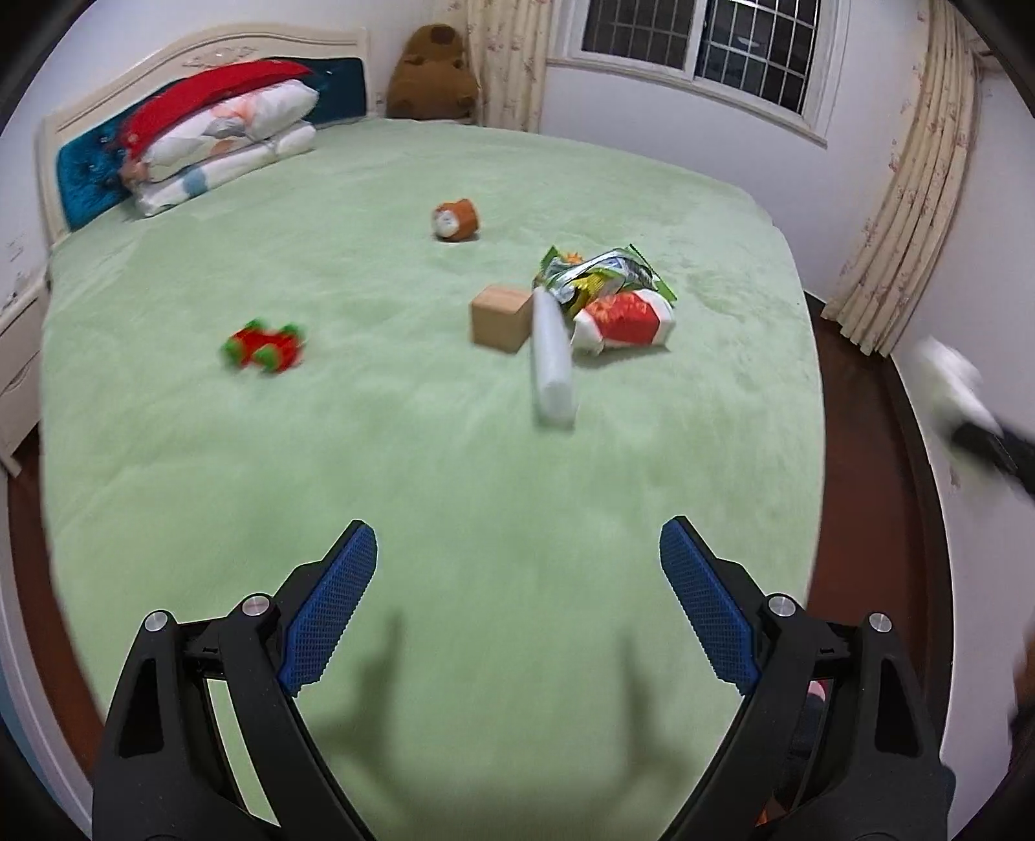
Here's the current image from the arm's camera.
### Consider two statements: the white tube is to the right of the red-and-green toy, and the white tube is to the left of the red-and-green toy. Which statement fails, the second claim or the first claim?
the second claim

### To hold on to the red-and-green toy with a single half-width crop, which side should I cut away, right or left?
right

